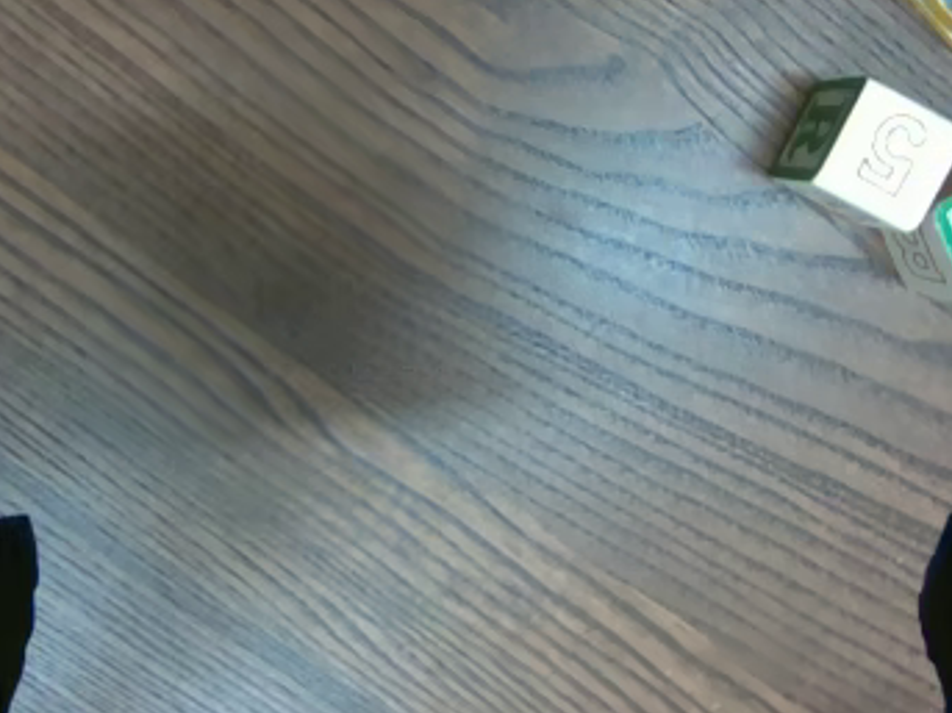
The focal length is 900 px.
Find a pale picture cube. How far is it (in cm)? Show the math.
Position in the image: (870, 153)
Endpoints: (800, 116), (939, 186)
Size in pixels = sqrt((939 - 800)**2 + (186 - 116)**2) = 156 px
Actual size ~ 3.9 cm
Distance from the camera = focal length * actual size / size in pixels = 900 * 3.9 / 156 = 22.5 cm
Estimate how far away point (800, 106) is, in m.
0.253
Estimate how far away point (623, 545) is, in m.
0.265
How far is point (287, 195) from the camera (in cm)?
24.8
